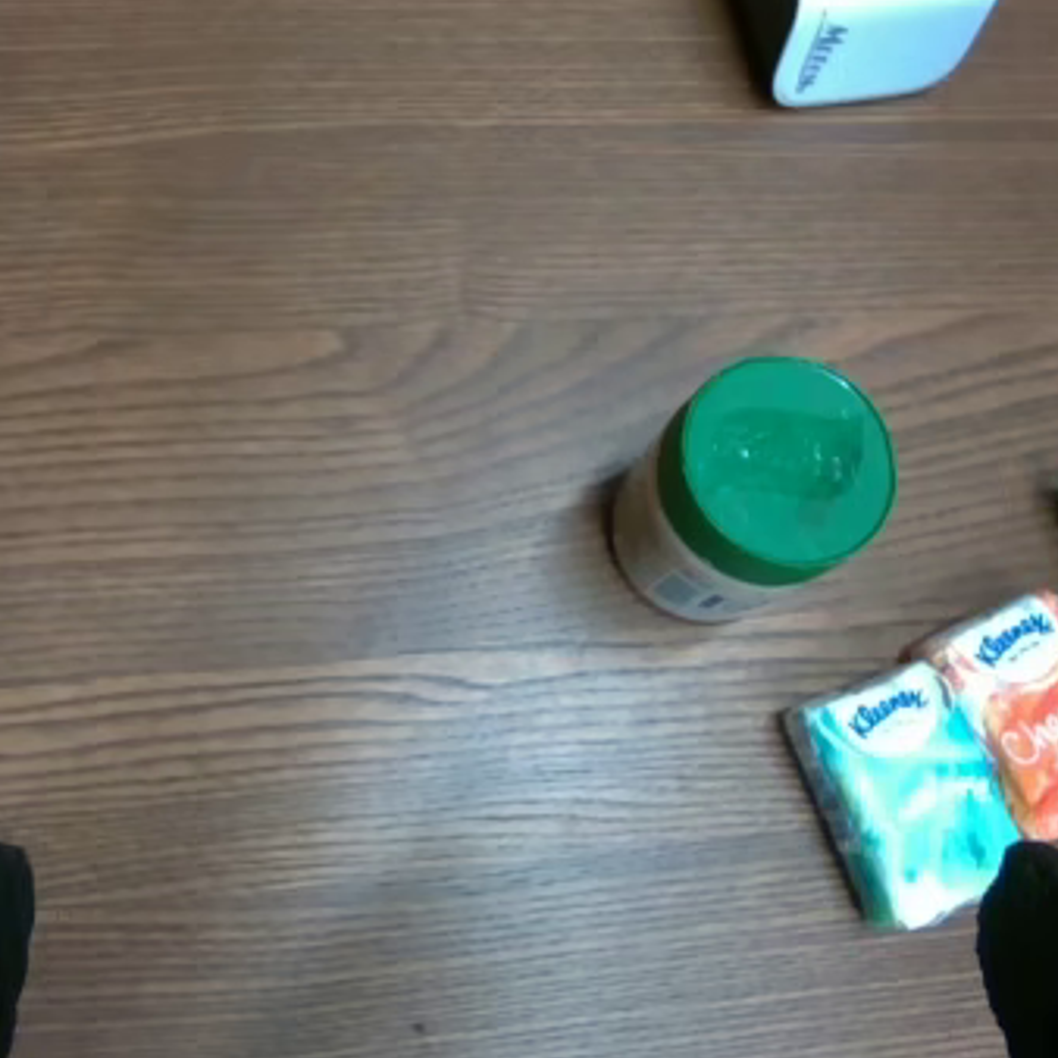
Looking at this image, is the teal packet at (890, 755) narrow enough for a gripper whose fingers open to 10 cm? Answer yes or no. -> Yes.
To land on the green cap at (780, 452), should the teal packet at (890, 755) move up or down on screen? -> up
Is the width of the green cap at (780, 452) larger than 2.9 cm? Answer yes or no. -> Yes.
